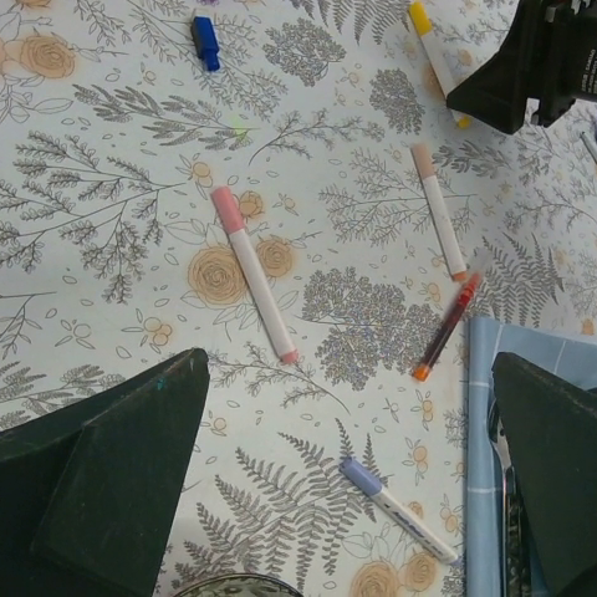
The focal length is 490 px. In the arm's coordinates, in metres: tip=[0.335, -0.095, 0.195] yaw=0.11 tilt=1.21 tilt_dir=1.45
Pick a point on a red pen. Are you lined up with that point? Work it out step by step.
Red pen: at (465, 297)
Going straight down, the gripper lands at: (196, 397)
Error right in the image ~ 0.211 m
Error up in the image ~ 0.091 m
Image right, in the arm's axes = (cos(yaw), sin(yaw)) = (cos(0.11), sin(0.11)) = (0.994, 0.110)
Image up, in the arm's axes = (-sin(yaw), cos(yaw)) = (-0.110, 0.994)
Move = error right * image right + error up * image up = 0.211 * (0.994, 0.110) + 0.091 * (-0.110, 0.994) = (0.200, 0.114) m
New position = tip + move = (0.335, -0.095) + (0.200, 0.114) = (0.535, 0.019) m
Distance to move = sqrt(0.200**2 + 0.114**2) = 0.230 m
Lined up (within 0.02 m)? 0.230 >= 0.02, so no
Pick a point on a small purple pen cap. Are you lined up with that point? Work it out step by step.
Small purple pen cap: at (352, 469)
Going straight down, the gripper lands at: (196, 397)
Error right in the image ~ 0.107 m
Error up in the image ~ -0.044 m
Image right, in the arm's axes = (cos(yaw), sin(yaw)) = (cos(0.11), sin(0.11)) = (0.994, 0.110)
Image up, in the arm's axes = (-sin(yaw), cos(yaw)) = (-0.110, 0.994)
Move = error right * image right + error up * image up = 0.107 * (0.994, 0.110) + (-0.044) * (-0.110, 0.994) = (0.111, -0.032) m
New position = tip + move = (0.335, -0.095) + (0.111, -0.032) = (0.446, -0.127) m
Distance to move = sqrt(0.111**2 + (-0.032)**2) = 0.116 m
Lined up (within 0.02 m)? 0.116 >= 0.02, so no
